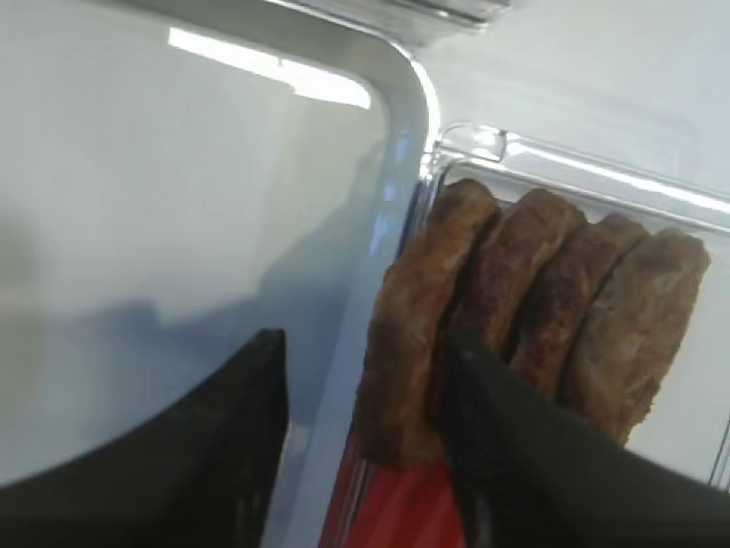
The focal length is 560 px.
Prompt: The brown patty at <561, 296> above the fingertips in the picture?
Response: Yes.

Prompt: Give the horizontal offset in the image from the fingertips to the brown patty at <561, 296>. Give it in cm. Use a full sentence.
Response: The left/right gap between the gripper fingers and the brown patty at <561, 296> measures 5.6 cm right.

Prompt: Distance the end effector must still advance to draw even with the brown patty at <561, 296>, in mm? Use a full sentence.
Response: Only counting the approach direction, the brown patty at <561, 296> is forward of the fingertip plane by 45 mm.

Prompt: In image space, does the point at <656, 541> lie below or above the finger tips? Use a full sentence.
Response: The point at <656, 541> appears below the finger tips in the photo.

